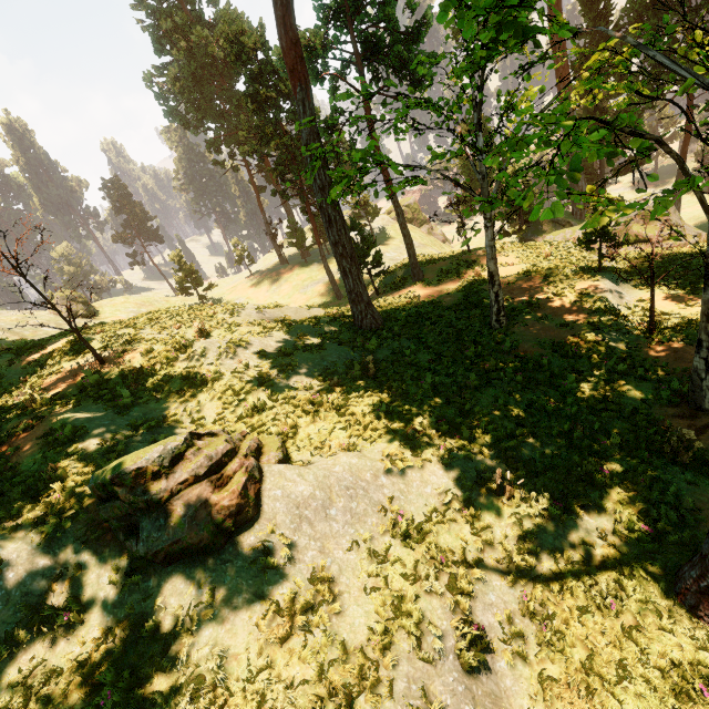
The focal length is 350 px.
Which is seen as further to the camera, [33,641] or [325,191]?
[325,191]

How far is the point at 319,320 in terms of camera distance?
17.0m

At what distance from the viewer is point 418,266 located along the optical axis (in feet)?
82.1

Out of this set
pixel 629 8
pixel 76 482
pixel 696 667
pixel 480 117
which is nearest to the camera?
pixel 696 667

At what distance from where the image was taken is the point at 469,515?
295 inches

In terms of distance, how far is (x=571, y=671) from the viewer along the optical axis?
576 centimetres

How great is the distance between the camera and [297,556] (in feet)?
21.8

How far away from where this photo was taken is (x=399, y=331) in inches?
613

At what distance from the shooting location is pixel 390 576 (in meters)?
6.62

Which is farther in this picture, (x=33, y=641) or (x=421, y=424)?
(x=421, y=424)

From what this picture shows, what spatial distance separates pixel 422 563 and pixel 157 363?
10855mm

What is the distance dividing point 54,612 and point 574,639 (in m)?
8.81

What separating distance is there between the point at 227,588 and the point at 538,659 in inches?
215

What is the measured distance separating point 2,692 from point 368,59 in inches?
1122

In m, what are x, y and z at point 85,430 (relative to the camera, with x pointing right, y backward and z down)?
(-7.10, -9.37, 2.01)

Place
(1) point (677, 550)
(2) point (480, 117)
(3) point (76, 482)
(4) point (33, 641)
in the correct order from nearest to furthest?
1. (4) point (33, 641)
2. (1) point (677, 550)
3. (3) point (76, 482)
4. (2) point (480, 117)

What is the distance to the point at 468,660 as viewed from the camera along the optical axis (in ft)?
18.1

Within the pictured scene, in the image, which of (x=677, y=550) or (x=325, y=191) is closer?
(x=677, y=550)

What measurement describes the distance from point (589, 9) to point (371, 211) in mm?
28497

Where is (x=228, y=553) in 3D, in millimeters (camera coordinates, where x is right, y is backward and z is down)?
(-2296, -6473, 3631)

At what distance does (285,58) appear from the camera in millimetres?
11734

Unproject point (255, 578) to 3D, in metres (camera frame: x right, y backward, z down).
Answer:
(-1.76, -6.30, 3.98)

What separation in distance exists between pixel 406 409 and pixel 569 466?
13.7ft
